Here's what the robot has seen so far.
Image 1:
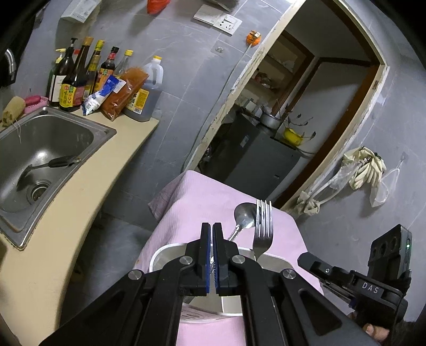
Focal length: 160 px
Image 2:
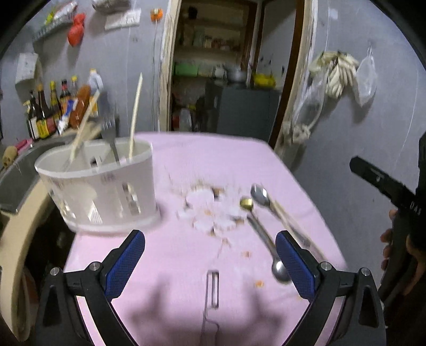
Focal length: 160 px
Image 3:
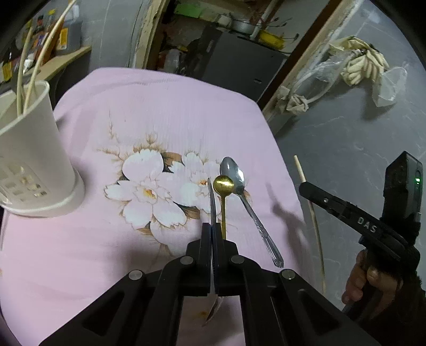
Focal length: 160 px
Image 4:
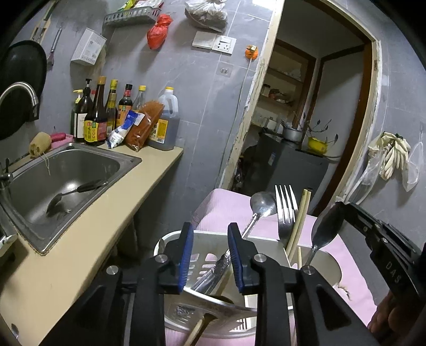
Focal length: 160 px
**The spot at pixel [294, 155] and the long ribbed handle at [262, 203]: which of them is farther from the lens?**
spot at pixel [294, 155]

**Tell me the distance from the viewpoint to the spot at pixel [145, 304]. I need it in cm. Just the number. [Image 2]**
15.0

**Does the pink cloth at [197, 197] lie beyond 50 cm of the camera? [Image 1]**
No

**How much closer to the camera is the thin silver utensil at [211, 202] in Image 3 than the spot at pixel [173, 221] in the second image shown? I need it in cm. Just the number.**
5.8

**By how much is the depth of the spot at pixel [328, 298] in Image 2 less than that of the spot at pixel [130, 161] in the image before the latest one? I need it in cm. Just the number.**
14.4

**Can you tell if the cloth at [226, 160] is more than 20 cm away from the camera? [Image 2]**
Yes

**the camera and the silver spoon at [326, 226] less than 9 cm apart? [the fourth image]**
No

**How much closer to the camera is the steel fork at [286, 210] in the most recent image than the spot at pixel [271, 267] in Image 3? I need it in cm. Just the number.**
2.5

